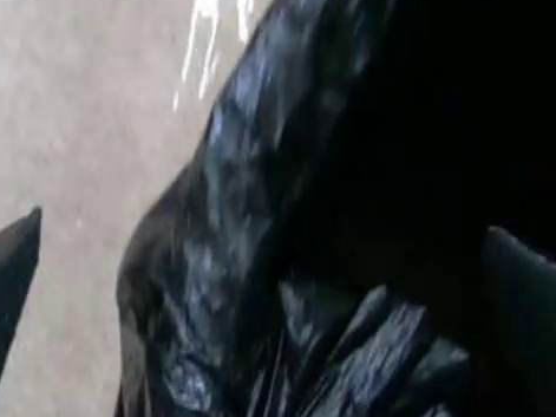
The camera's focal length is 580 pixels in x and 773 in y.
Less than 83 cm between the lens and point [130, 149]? Yes
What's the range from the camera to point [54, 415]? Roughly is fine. About 35 cm
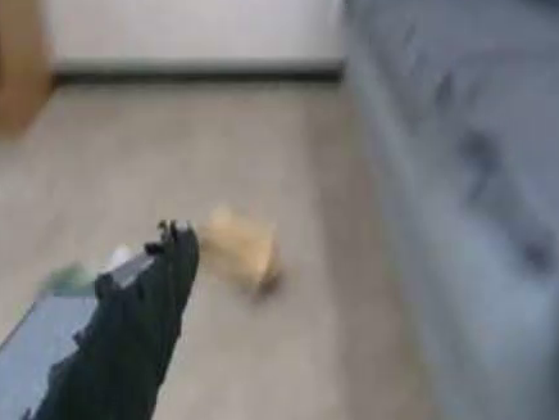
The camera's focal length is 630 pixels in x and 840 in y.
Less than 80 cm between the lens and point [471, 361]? Yes
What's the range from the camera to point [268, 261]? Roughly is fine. About 108 cm
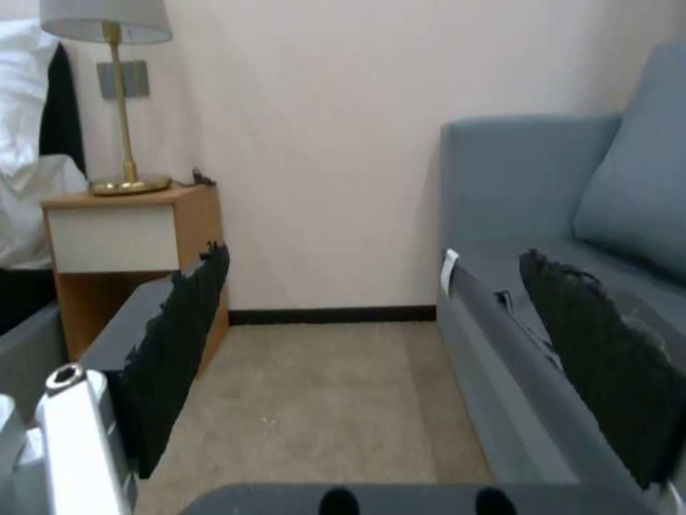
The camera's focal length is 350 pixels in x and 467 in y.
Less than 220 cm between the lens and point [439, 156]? Yes
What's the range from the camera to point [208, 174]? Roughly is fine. About 132 cm
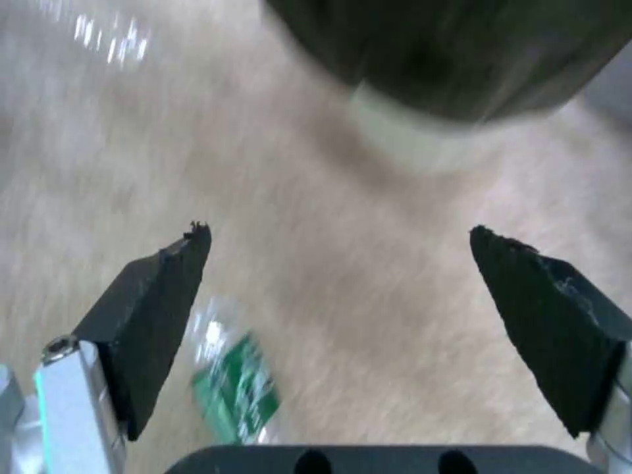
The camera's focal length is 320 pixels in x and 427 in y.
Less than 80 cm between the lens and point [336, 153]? Yes
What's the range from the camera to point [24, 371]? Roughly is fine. About 26 cm
